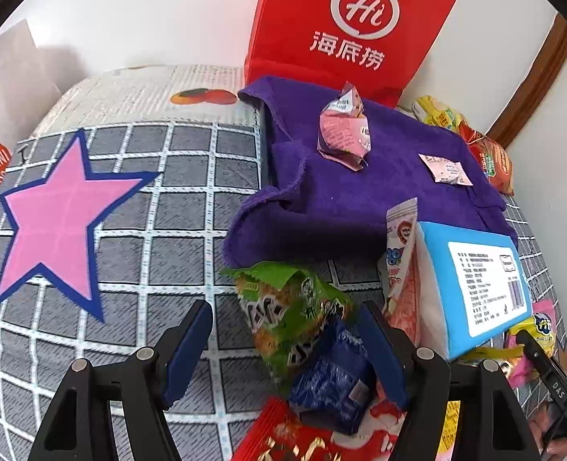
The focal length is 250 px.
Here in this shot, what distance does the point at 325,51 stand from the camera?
23.8cm

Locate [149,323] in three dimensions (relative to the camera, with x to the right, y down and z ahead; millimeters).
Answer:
(-77, 53, 120)

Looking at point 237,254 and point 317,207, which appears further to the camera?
point 317,207

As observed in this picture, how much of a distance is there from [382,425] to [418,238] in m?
0.118

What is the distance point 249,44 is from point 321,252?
0.905ft

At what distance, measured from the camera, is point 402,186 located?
0.799 ft

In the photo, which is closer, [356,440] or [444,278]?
[356,440]

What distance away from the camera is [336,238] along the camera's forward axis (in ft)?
0.495

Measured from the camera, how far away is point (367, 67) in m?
0.255

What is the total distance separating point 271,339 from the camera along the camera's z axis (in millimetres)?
105

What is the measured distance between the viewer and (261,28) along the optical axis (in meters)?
0.208

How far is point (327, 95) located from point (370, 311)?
25.9 cm

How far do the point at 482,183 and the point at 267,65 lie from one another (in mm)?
338

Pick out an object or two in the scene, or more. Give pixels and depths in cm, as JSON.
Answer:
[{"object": "green snack bag", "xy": [289, 306], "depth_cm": 9.8}]

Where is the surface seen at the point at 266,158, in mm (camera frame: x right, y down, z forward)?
(-12, -52, 173)

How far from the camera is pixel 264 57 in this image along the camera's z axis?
243 millimetres

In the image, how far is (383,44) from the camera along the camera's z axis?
0.224 m

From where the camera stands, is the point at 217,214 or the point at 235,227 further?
the point at 217,214
